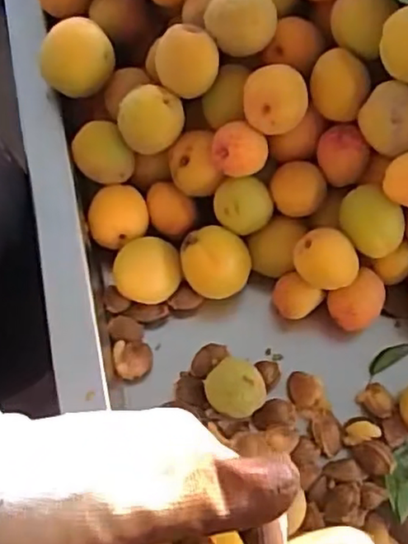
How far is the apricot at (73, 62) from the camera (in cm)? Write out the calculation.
Endpoints: (77, 16), (77, 98)
Physical size ≈ 5.0 cm
Apparent size = 98 − 16 = 82 px
Focal length ≈ 610 px
Distance = focal length × physical size / apparent size = 610 × 5.0 / 82 = 37.2 cm
